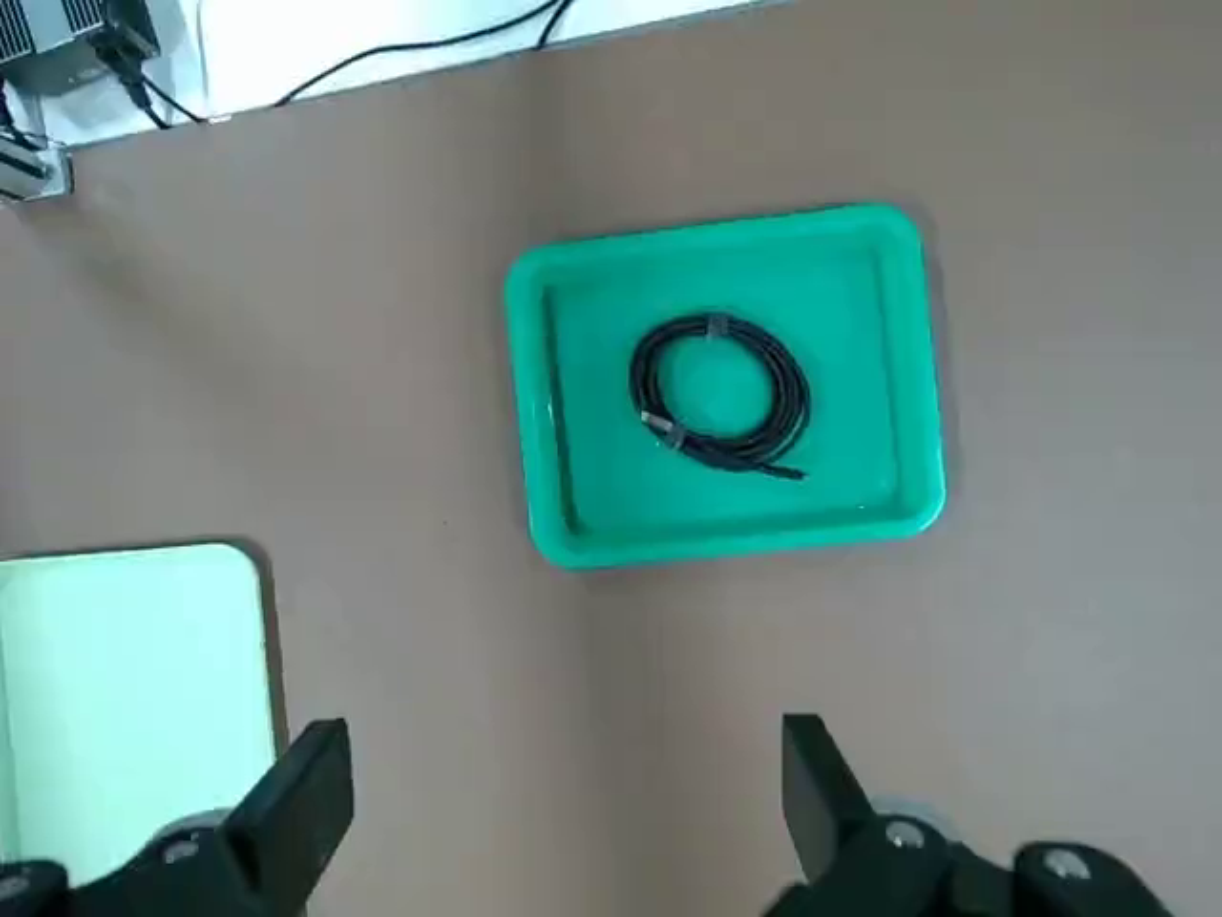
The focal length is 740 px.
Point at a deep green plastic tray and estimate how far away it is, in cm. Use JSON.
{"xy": [829, 277], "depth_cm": 60.9}
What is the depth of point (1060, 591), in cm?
59.8
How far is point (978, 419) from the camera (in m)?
0.60
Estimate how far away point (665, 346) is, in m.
0.61
